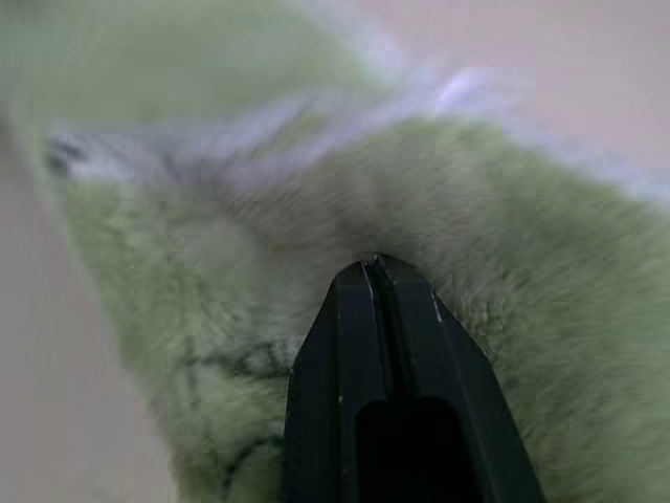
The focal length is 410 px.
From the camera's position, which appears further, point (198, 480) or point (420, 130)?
point (420, 130)

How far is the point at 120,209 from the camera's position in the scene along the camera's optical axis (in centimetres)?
8.6

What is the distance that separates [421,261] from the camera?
0.091 metres

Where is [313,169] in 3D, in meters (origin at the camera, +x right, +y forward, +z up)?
(-0.004, 0.097, 0.019)

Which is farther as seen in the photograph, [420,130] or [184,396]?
[420,130]

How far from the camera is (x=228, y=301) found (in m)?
0.086

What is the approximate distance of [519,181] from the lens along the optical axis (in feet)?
0.297

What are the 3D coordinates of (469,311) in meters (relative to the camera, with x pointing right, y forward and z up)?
(0.029, 0.085, -0.012)

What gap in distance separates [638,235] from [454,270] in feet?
0.120

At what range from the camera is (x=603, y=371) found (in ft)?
0.247

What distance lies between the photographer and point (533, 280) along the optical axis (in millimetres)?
84

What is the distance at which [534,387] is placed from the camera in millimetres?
77

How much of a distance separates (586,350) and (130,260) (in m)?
0.090

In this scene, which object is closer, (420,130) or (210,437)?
(210,437)

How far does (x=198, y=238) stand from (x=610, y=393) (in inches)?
3.36

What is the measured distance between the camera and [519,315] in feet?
0.270

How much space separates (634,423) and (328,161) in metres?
0.078

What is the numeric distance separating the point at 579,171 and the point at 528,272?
1.01 inches

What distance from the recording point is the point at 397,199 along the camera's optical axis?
0.310ft

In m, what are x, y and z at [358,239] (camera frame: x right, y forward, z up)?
(0.007, 0.095, 0.003)

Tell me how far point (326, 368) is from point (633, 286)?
0.064 meters
